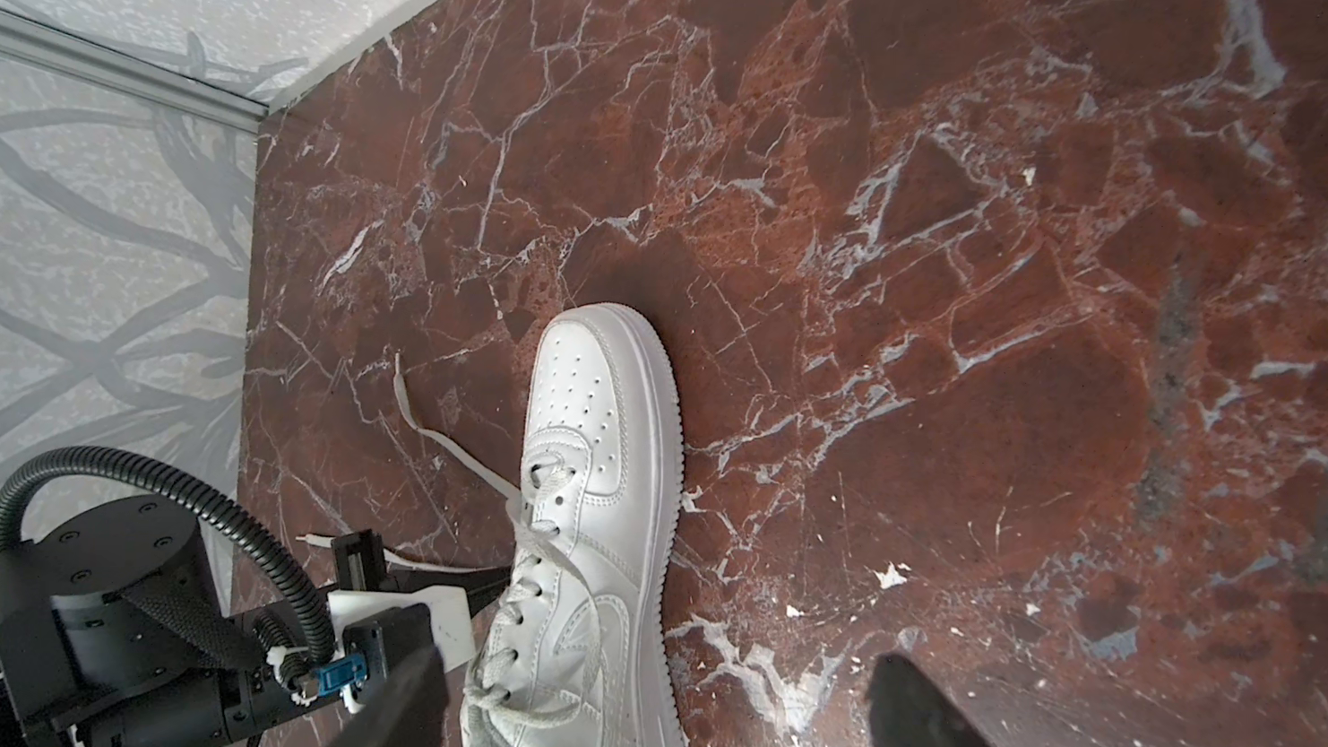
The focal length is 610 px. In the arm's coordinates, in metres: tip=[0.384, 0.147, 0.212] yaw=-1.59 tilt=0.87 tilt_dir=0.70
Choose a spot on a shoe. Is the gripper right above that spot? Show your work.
Shoe: pixel (572, 731)
Spot straight below the gripper: (939, 519)
Gap right in the image: about -0.132 m
Gap up in the image: about -0.084 m
Image right, in the arm's axes = (cos(yaw), sin(yaw)) = (cos(-1.59), sin(-1.59)) = (-0.019, -1.000)
Image up, in the arm's axes = (-sin(yaw), cos(yaw)) = (1.000, -0.019)
Move = gap right * image right + gap up * image up = -0.132 * (-0.019, -1.000) + (-0.084) * (1.000, -0.019) = (-0.081, 0.134) m
Goal = tip + move = (0.384, 0.147) + (-0.081, 0.134) = (0.303, 0.281) m
Length of the move = sqrt((-0.081)^2 + 0.134^2) = 0.157 m
Lined up (within 0.02 m)? 0.157 >= 0.02, so no
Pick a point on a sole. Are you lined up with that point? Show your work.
Sole: pixel (655, 698)
Spot straight below the gripper: (939, 519)
Gap right in the image: about -0.134 m
Gap up in the image: about -0.091 m
Image right, in the arm's axes = (cos(yaw), sin(yaw)) = (cos(-1.59), sin(-1.59)) = (-0.019, -1.000)
Image up, in the arm's axes = (-sin(yaw), cos(yaw)) = (1.000, -0.019)
Move = gap right * image right + gap up * image up = -0.134 * (-0.019, -1.000) + (-0.091) * (1.000, -0.019) = (-0.088, 0.136) m
Goal = tip + move = (0.384, 0.147) + (-0.088, 0.136) = (0.296, 0.283) m
Length of the move = sqrt((-0.088)^2 + 0.136^2) = 0.162 m
Lined up (within 0.02 m)? 0.162 >= 0.02, so no
